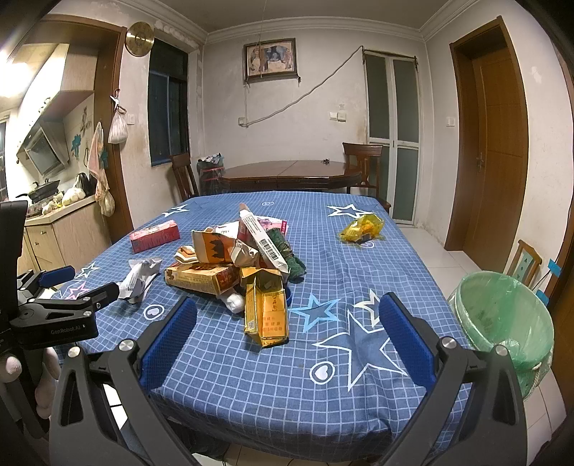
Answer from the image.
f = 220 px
Measured from the camera, the closer of the spot at [394, 390] and the spot at [470, 299] is the spot at [394, 390].
Measured from the camera, the closer of the counter seen at [273, 387] and the spot at [237, 165] is the counter seen at [273, 387].
Measured from the camera, the closer of the spot at [463, 163] and the spot at [163, 340] is the spot at [163, 340].
Measured from the camera, the closer of the spot at [139, 80] and the spot at [176, 382] is the spot at [176, 382].
